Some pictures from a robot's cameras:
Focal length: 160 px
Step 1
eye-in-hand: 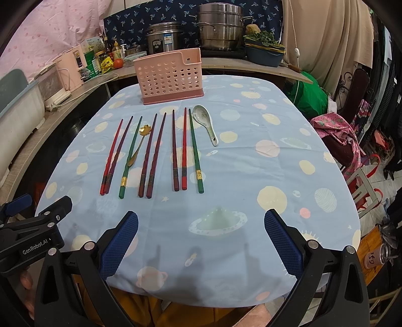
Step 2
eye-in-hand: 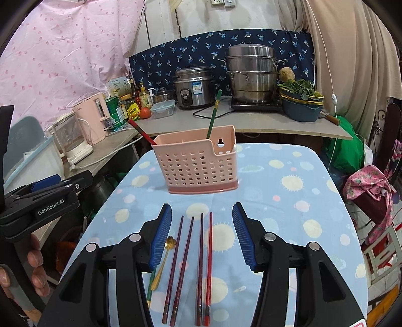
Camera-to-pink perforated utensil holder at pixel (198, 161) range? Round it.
13 in
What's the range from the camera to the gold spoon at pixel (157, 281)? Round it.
9 in
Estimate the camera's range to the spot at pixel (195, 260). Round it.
10 in
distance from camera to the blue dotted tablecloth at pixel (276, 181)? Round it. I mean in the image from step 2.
15 in
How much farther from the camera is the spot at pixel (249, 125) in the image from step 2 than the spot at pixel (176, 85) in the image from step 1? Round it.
9 in
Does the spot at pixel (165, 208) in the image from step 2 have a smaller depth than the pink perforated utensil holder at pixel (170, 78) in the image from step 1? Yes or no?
yes
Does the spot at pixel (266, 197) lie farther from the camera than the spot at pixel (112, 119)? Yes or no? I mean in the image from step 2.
no
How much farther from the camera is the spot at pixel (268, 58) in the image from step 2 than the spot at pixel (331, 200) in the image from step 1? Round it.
14 in
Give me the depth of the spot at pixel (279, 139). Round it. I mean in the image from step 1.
11 in
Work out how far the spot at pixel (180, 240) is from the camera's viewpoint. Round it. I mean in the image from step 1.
7 in
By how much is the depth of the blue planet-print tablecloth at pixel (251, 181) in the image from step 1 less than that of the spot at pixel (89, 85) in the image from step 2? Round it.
18 in
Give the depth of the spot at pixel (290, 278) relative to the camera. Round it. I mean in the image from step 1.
5 in
